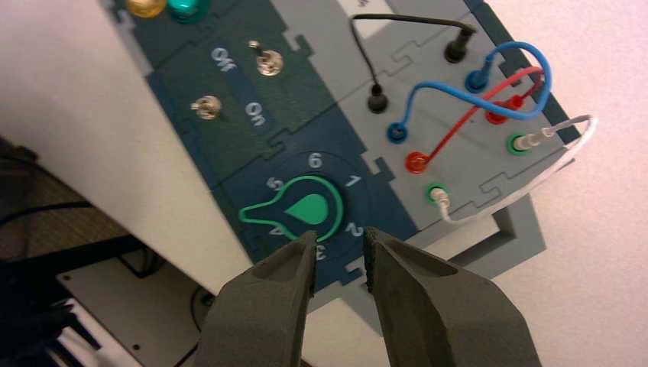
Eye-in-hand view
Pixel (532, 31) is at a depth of 10.8 inches.
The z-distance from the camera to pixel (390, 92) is 8.2 inches.
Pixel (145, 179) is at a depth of 13.3 inches.
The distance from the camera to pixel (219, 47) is 8.9 inches.
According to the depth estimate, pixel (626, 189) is 10.3 inches from the camera.
